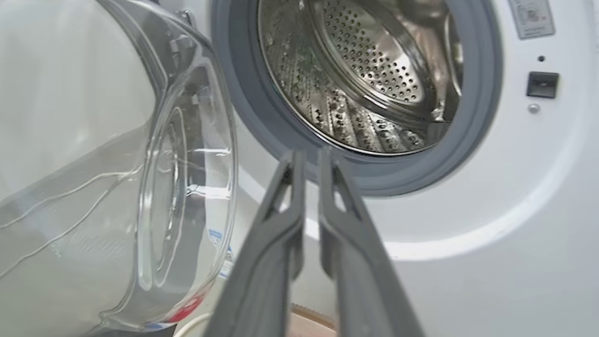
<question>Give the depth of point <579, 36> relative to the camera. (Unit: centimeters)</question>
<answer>28.9 cm</answer>
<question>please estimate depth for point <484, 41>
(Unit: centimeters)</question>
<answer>32.8 cm</answer>
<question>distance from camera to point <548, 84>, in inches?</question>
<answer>12.6 in</answer>
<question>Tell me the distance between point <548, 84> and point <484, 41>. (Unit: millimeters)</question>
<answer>62 mm</answer>
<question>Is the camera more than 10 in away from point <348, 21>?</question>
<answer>Yes</answer>
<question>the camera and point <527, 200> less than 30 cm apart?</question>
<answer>No</answer>
